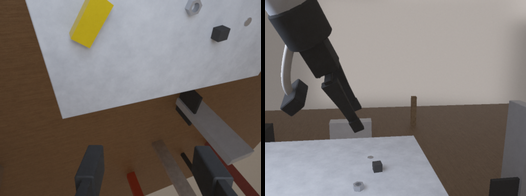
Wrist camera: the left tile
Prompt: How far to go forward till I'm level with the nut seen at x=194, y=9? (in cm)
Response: 36.7

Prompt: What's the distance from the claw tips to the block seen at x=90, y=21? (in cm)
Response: 29.0

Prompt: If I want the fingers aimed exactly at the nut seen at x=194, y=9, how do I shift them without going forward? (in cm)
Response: 14.1 to the right and 14.6 up

